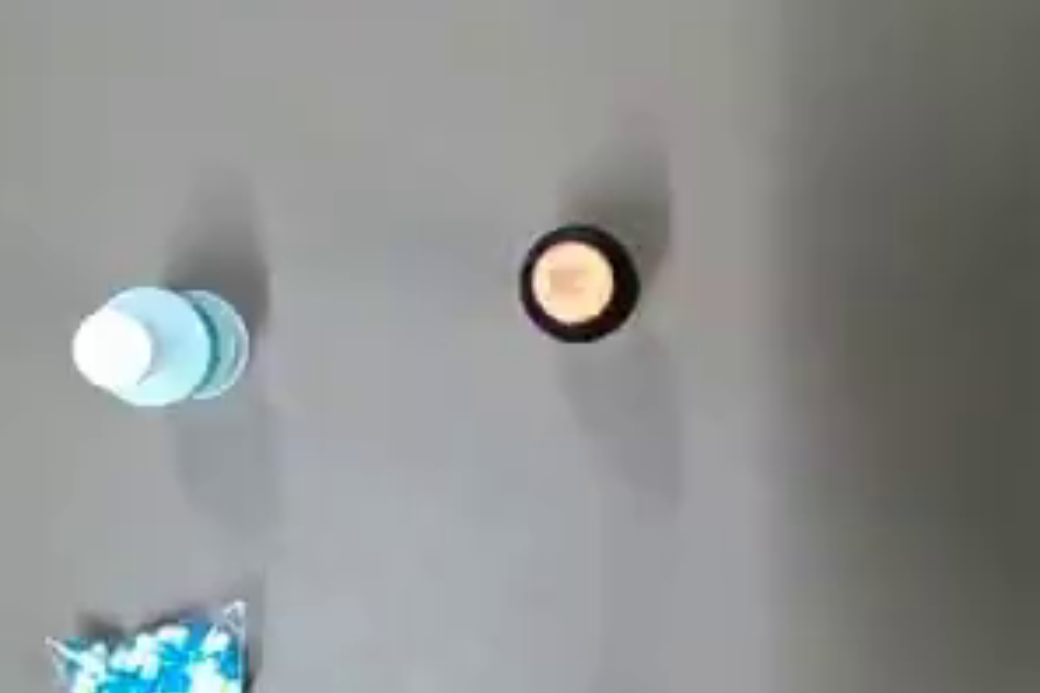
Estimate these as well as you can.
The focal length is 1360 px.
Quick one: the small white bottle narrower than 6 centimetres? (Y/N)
Y
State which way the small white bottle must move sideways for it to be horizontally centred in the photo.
right
